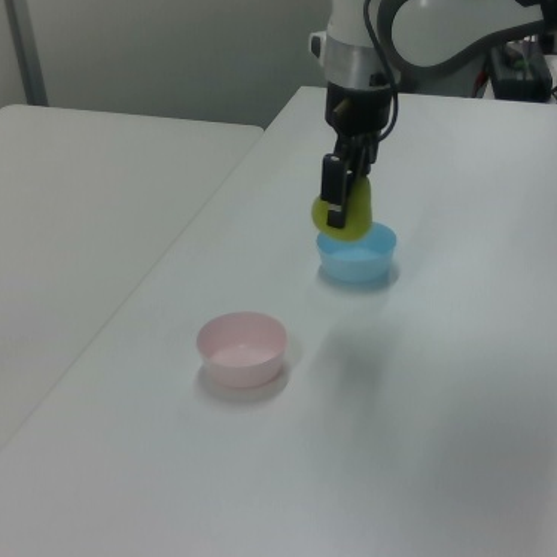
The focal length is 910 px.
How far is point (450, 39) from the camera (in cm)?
83.4
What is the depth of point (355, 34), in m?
0.95
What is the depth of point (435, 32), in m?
0.83
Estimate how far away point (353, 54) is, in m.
0.96
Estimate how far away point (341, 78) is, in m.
0.99
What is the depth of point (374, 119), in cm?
101.7
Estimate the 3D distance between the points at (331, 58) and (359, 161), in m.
0.12
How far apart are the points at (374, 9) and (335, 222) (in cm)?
25.4
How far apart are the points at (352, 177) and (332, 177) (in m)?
0.04
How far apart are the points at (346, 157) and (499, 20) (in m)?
0.26
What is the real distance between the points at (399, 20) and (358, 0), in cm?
10.6
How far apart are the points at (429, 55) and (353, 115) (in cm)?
17.3
